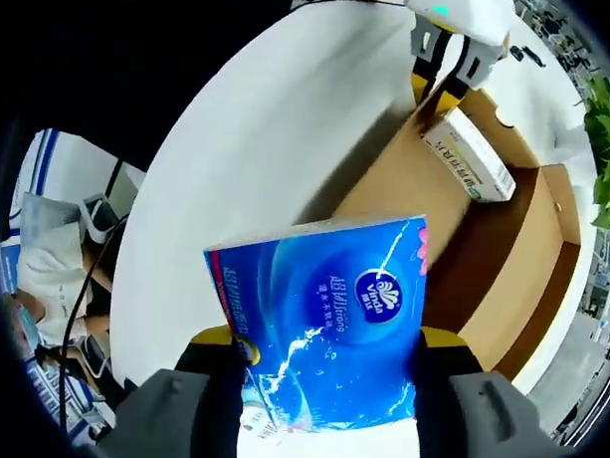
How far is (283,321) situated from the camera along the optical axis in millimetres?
73

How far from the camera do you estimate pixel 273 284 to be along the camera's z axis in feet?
0.236

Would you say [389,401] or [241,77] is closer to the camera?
[389,401]

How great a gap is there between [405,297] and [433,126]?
21.2 cm

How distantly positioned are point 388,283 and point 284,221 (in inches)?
6.86

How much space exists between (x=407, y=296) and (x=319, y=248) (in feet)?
0.124

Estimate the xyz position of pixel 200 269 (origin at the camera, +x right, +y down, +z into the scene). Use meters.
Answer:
(-0.133, 0.050, 0.240)

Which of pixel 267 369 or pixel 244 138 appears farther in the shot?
pixel 244 138

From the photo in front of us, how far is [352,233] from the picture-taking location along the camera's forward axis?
0.069m

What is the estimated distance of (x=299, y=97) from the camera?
0.739 feet

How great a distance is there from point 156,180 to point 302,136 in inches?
8.37

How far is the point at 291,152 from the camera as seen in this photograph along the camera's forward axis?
22.9 cm

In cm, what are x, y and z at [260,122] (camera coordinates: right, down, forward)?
(-5.6, -12.9, 22.9)

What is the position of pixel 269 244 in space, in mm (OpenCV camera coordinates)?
(-12, 5, 72)

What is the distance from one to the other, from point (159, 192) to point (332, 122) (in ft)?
0.813

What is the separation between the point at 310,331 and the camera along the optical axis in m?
0.072

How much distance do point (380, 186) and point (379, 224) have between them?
175 mm

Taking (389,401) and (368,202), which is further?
(368,202)

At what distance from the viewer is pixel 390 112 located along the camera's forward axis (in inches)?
8.64

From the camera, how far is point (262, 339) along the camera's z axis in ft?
0.244

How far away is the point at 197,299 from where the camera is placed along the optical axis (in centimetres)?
24.2
